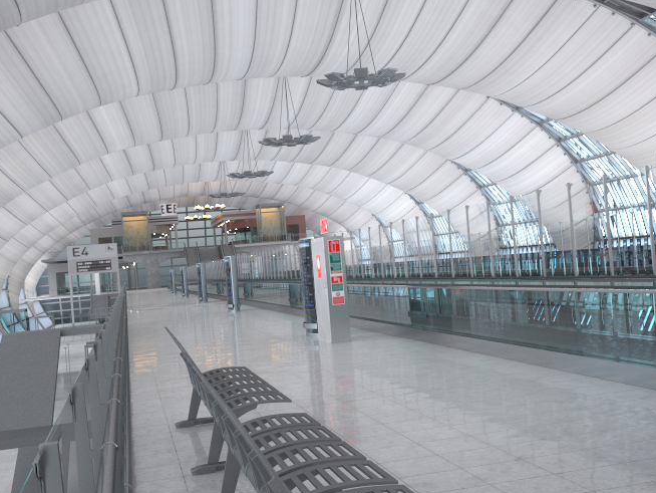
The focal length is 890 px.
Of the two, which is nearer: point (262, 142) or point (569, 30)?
point (569, 30)

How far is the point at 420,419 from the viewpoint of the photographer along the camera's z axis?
739cm

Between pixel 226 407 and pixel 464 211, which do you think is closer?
pixel 226 407

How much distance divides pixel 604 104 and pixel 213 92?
25.4 m

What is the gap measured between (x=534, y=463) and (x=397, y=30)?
1604 inches

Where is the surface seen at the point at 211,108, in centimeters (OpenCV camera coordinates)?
(-795, -939, 6125)

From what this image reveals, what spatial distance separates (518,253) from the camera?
14.1m

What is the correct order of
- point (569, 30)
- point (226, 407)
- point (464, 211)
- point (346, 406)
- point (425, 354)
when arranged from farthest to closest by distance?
point (569, 30), point (464, 211), point (425, 354), point (346, 406), point (226, 407)

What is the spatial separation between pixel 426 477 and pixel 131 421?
4.10 m

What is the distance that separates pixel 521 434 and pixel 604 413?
92 centimetres

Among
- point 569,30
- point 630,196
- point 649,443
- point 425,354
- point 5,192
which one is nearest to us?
point 649,443

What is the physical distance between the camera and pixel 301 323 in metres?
21.0

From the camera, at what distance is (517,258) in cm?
1416

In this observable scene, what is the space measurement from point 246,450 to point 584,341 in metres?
6.07

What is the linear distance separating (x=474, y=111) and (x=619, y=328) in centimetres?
5671

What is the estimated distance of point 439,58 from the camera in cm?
4708

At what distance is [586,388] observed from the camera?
26.9 feet

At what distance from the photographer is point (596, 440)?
6005 millimetres

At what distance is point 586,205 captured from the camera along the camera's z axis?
39.0 ft

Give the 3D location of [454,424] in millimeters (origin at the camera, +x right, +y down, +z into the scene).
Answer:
(1010, 1412, 7039)

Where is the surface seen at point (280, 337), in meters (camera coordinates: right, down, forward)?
(-0.91, 1.77, 17.31)

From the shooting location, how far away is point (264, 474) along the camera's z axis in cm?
341

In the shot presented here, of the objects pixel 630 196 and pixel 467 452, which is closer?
pixel 467 452
